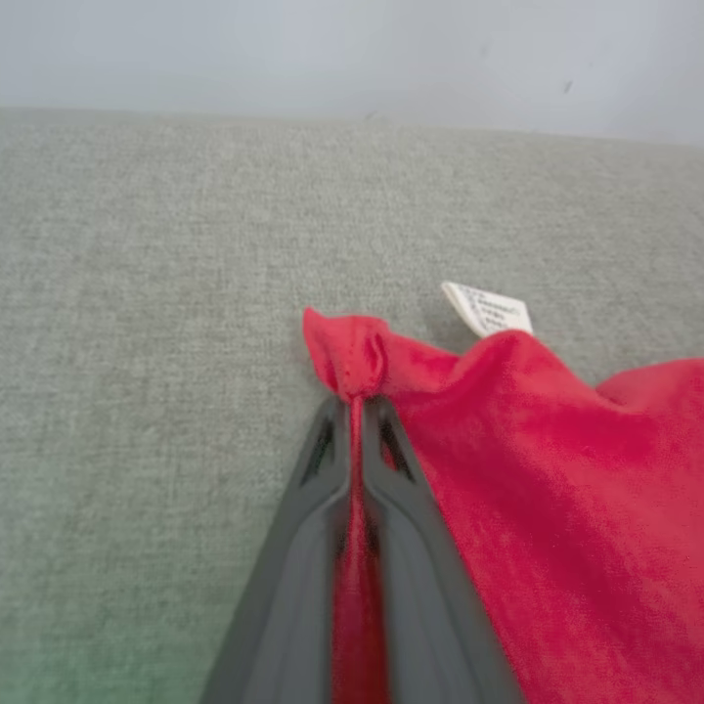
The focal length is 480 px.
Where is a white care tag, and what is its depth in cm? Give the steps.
Pixel: (488, 309)
Endpoints: (452, 305), (532, 328)
Span in pixels = √((532 - 452)² + (328 - 305)²) = 83 px
Physical span ≈ 2.2 cm
Distance = focal length × physical span / span in pixels = 480 × 2.2 / 83 = 12.7 cm
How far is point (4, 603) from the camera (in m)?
0.078
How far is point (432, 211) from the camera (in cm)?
14.7
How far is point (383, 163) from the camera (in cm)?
16.2
